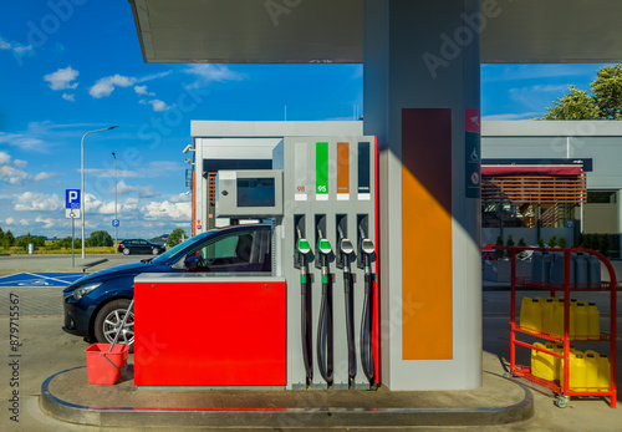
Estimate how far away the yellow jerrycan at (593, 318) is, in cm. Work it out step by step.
Edge pixels: (592, 302), (594, 339)
Physical size: about 37.1 cm
Apparent size = sqrt((594 - 592)^2 + (339 - 302)^2) = 37 px
Focal length: about 530 px
Distance from the camera = focal length * physical size / apparent size = 530 * 37.1 / 37 = 531.4 cm
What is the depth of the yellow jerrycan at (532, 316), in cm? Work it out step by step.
Edge pixels: (530, 297), (530, 330)
Physical size: about 35.3 cm
Apparent size = 330 - 297 = 33 px
Distance from the camera = focal length * physical size / apparent size = 530 * 35.3 / 33 = 566.9 cm
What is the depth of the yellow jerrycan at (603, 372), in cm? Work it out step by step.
Edge pixels: (604, 355), (603, 388)
Physical size: about 33.5 cm
Apparent size = sqrt((604 - 603)^2 + (388 - 355)^2) = 33 px
Distance from the camera = focal length * physical size / apparent size = 530 * 33.5 / 33 = 538.0 cm
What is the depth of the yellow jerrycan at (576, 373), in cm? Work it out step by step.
Edge pixels: (577, 350), (577, 391)
Physical size: about 40.5 cm
Apparent size = 391 - 350 = 41 px
Distance from the camera = focal length * physical size / apparent size = 530 * 40.5 / 41 = 523.5 cm
